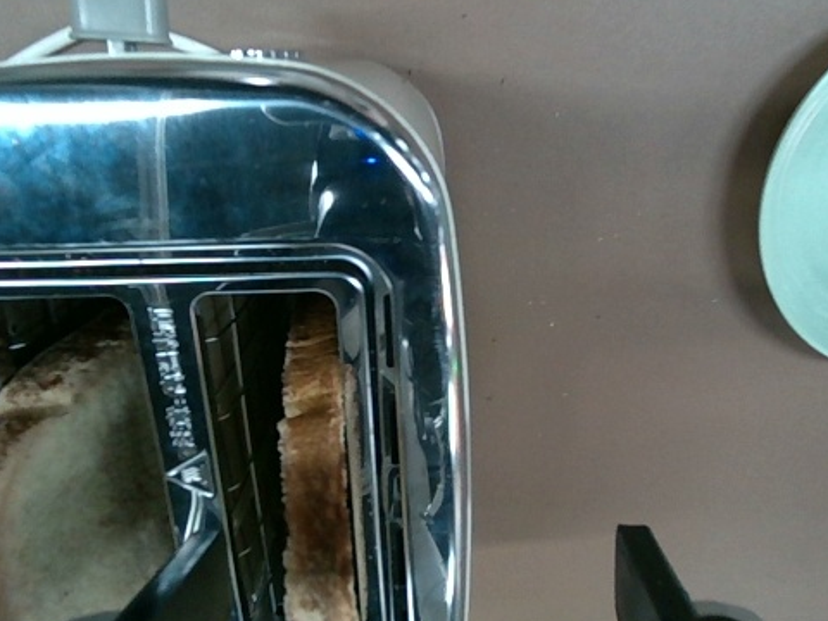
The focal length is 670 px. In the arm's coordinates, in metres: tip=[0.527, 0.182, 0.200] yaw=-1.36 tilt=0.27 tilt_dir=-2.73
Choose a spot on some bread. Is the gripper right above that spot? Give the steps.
Bread: at (38, 504)
Spot straight below the gripper: (425, 477)
Error right in the image ≈ -0.093 m
Error up in the image ≈ 0.014 m, ignoring height (the point only appears below the landing spot because of the viewpoint)
Image right, in the arm's axes = (cos(yaw), sin(yaw)) = (cos(-1.36), sin(-1.36)) = (0.209, -0.978)
Image up, in the arm's axes = (-sin(yaw), cos(yaw)) = (0.978, 0.209)
Move = error right · image right + error up · image up = -0.093 · (0.209, -0.978) + 0.014 · (0.978, 0.209) = (-0.006, 0.094) m
Goal = tip + move = (0.527, 0.182) + (-0.006, 0.094) = (0.521, 0.276) m
Distance to move = √((-0.006)² + 0.094²) = 0.094 m
Lined up (within 0.02 m)? 0.094 ≥ 0.02, so no
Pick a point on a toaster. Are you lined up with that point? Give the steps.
Toaster: at (157, 176)
Spot straight below the gripper: (425, 477)
Error right in the image ≈ -0.059 m
Error up in the image ≈ 0.088 m
Image right, in the arm's axes = (cos(yaw), sin(yaw)) = (cos(-1.36), sin(-1.36)) = (0.209, -0.978)
Image up, in the arm's axes = (-sin(yaw), cos(yaw)) = (0.978, 0.209)
Move = error right · image right + error up · image up = -0.059 · (0.209, -0.978) + 0.088 · (0.978, 0.209) = (0.074, 0.076) m
Goal = tip + move = (0.527, 0.182) + (0.074, 0.076) = (0.601, 0.258) m
Distance to move = √(0.074² + 0.076²) = 0.106 m
Lined up (within 0.02 m)? 0.106 ≥ 0.02, so no
